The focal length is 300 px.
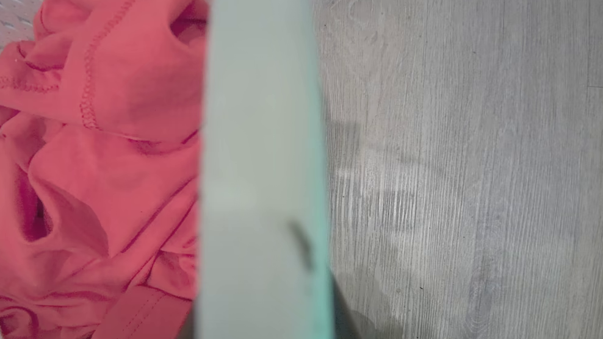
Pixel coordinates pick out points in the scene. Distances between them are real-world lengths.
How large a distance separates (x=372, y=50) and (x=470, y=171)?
6.94 inches

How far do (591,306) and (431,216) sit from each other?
7.94 inches

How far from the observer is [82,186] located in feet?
0.368

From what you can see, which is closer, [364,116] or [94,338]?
[94,338]

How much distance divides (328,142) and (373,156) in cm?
5.3

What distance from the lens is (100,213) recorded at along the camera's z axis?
115 mm

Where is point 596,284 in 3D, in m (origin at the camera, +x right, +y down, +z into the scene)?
(0.324, 0.126, 0.354)

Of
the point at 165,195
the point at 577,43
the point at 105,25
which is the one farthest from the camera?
the point at 577,43

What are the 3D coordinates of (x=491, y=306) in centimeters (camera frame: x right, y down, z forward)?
(21.1, 15.3, 35.9)

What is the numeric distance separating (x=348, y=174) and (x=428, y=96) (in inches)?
4.99

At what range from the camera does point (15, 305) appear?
0.130 meters

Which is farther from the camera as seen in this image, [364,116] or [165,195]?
[364,116]

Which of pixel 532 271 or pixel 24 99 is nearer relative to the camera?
pixel 24 99

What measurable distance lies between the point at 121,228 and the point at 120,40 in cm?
7.3

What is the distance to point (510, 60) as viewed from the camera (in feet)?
1.166

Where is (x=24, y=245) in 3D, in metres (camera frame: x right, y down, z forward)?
(-0.115, 0.032, 0.111)

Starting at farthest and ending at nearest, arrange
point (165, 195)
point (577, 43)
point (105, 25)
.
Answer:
point (577, 43)
point (165, 195)
point (105, 25)

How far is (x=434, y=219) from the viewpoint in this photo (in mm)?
356

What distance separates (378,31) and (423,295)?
0.305 meters

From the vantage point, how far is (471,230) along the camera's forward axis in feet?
1.174

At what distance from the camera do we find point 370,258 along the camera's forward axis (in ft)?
1.151

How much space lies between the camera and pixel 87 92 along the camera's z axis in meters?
0.091

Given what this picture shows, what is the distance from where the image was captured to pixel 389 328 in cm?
35.0
